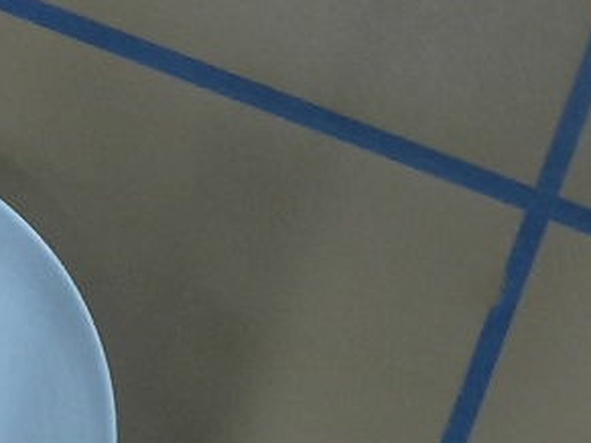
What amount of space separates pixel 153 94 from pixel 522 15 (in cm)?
15.5

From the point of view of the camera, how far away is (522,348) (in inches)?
14.90

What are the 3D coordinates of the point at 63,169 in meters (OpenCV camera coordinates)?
(-0.095, -0.021, 0.381)

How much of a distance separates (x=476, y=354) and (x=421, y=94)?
108 mm

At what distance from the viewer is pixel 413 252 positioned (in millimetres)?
381

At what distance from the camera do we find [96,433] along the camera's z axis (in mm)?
355

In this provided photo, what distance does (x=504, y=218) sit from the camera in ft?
1.26

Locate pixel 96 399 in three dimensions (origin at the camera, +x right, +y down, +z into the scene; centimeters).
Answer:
(-7.6, 6.8, 35.4)

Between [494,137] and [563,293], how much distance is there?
2.71 inches

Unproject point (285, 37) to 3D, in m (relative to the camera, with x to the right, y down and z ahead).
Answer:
(-0.004, -0.075, 0.389)

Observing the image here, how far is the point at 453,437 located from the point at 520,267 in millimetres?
74

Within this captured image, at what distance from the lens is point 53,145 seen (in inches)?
15.05

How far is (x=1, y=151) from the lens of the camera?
1.251 feet

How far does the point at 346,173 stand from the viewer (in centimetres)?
38.4

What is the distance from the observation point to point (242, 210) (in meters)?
0.38

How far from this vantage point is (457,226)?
0.38 m

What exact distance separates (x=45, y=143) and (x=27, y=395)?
0.10 m

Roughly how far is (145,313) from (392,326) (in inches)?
3.94
